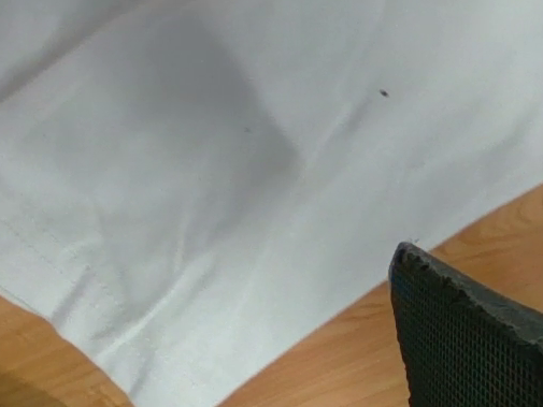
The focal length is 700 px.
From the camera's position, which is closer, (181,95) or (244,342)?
(181,95)

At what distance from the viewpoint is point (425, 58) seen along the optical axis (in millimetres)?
176

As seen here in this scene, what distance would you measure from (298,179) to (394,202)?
0.03 meters

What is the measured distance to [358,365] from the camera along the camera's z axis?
10.18 inches

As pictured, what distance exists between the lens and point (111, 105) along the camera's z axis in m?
0.17

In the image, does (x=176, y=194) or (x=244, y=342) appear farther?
(x=244, y=342)

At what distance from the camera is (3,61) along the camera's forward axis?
0.507 ft

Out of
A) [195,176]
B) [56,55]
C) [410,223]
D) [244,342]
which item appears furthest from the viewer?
[244,342]

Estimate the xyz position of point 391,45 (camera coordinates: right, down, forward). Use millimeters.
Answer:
(28, -38, 172)

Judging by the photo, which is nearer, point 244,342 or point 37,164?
point 37,164

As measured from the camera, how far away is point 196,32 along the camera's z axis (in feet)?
0.52

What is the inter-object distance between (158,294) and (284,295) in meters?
0.04

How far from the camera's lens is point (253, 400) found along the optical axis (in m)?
0.26

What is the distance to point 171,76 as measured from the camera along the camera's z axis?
16.6 centimetres

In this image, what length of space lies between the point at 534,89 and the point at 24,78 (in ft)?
0.43

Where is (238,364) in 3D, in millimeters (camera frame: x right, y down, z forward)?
(-12, 55, 243)

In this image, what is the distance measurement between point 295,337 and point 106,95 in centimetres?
11.5

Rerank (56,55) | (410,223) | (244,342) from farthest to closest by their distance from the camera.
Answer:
(244,342)
(410,223)
(56,55)

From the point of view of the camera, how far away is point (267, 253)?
0.21 m

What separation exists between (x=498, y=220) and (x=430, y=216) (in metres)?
0.02

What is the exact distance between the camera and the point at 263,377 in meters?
0.25

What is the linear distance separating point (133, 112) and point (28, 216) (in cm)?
4.3

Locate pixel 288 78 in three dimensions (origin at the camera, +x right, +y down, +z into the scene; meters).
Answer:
(0.004, -0.031, 0.173)
